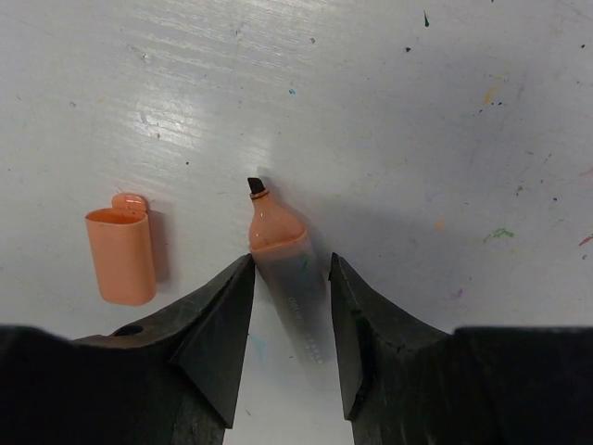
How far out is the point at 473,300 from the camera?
5.87 inches

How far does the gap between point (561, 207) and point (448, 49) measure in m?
0.069

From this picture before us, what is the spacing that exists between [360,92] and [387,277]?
0.074m

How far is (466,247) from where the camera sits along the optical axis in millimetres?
140

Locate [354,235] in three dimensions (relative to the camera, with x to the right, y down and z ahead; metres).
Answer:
(0.020, 0.006, 0.144)

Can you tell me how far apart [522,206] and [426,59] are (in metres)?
0.063

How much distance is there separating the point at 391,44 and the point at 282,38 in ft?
0.115

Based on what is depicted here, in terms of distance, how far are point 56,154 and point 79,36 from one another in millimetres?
48

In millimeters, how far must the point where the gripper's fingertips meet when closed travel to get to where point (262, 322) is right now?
37

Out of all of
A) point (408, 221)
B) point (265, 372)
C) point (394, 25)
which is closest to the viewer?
point (394, 25)

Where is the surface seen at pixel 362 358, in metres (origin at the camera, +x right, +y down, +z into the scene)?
(0.011, 0.026, 0.069)

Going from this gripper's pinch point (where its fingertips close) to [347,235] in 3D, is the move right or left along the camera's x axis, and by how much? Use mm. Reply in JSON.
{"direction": "right", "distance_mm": 23}

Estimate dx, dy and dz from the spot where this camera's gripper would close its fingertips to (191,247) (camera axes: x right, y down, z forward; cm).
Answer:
(-4.3, -0.7, 0.7)

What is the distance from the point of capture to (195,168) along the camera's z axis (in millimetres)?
141

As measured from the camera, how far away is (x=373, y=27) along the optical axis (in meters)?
0.113

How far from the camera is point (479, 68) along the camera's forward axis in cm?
11.4

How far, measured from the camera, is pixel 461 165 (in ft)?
0.417

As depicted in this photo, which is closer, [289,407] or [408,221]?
[408,221]

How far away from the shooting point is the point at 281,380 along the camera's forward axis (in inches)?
7.21

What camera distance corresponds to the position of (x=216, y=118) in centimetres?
13.2

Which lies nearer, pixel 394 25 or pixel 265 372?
pixel 394 25

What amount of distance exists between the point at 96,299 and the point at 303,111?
136mm

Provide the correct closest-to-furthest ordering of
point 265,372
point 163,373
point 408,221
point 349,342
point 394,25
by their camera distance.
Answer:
point 163,373
point 349,342
point 394,25
point 408,221
point 265,372

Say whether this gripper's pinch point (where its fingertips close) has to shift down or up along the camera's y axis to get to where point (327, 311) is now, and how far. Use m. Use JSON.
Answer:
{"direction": "down", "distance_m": 0.022}

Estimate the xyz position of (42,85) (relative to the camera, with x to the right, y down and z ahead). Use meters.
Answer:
(-0.098, -0.051, 0.135)

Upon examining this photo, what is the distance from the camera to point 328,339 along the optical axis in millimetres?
169
